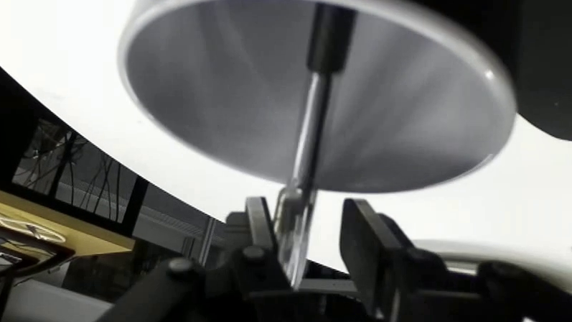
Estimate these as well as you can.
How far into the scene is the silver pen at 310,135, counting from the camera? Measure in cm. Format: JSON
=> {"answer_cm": 15.2}
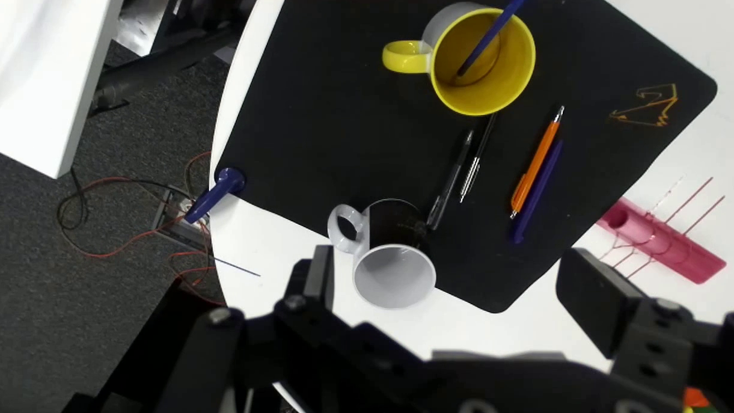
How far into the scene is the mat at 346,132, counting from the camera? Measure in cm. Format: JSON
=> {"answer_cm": 45.8}
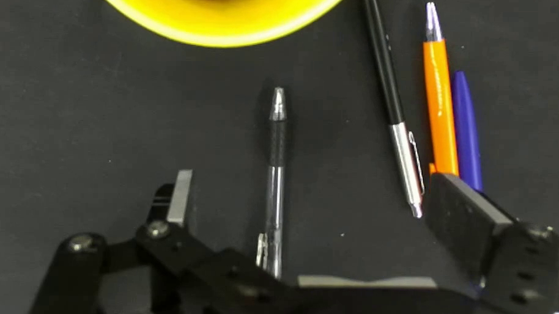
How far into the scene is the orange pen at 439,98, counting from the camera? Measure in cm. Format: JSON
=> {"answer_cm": 21.0}
